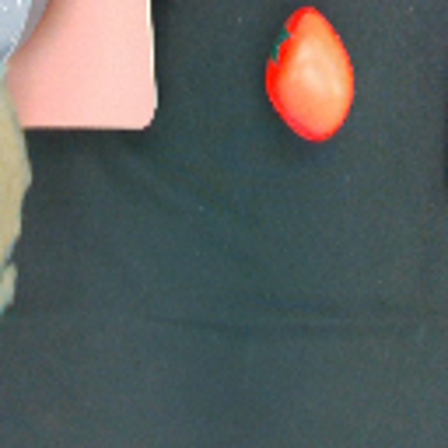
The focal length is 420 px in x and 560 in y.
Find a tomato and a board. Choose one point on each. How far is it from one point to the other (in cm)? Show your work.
Tomato: at (309, 71), depth ≈ 28.2 cm
Board: at (78, 71), depth ≈ 26.9 cm
Offset across the image ≈ 14.7 cm
Depth offset = 28.2 - 26.9 = 1.3 cm
Total distance = √(offset across the image² + depth offset²) = √(14.7² + 1.3²) = 14.8 cm
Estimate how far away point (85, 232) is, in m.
0.345
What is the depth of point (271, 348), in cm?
37.4
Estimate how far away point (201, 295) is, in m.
0.360
